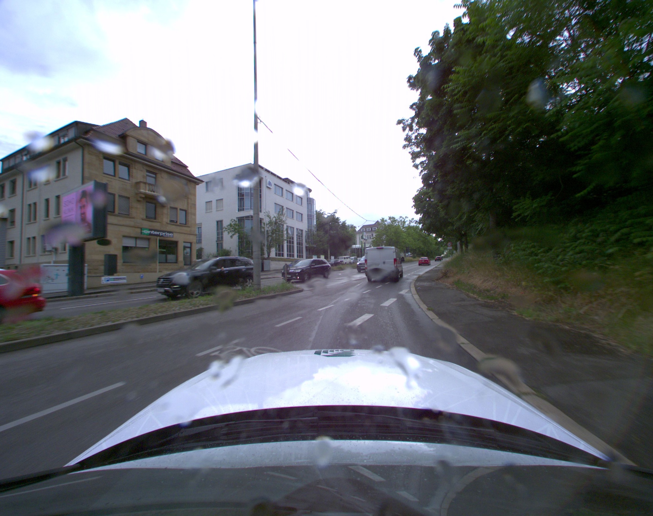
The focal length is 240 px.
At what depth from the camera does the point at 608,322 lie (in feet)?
13.5

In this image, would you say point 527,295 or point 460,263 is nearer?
point 527,295

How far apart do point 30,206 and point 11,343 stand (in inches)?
1260

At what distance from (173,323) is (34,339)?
2.21 metres

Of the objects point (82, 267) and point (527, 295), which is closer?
point (527, 295)

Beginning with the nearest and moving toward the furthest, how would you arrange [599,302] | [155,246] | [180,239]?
[599,302] < [155,246] < [180,239]

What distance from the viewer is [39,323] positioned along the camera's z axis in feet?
17.9

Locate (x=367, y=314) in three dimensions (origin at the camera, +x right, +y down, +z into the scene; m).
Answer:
(1.00, 1.58, 6.74)

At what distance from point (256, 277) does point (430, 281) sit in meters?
9.63

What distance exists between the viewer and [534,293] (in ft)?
20.8

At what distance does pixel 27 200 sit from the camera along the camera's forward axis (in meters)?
24.2

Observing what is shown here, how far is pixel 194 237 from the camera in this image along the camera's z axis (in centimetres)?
2882

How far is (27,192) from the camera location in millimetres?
24307

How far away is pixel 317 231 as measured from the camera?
176ft

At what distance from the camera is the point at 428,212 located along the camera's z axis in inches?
1006

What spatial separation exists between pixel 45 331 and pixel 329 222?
61.7 metres

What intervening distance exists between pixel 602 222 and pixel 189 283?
524 inches

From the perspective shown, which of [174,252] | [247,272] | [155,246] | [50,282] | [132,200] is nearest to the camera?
[50,282]

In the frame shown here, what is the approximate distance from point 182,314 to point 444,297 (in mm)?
8391

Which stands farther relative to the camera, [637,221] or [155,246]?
[155,246]

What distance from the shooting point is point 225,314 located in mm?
7091

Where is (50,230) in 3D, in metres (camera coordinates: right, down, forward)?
(-25.35, -2.36, 22.07)

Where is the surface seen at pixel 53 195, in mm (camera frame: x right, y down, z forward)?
(-24953, -5427, 21982)
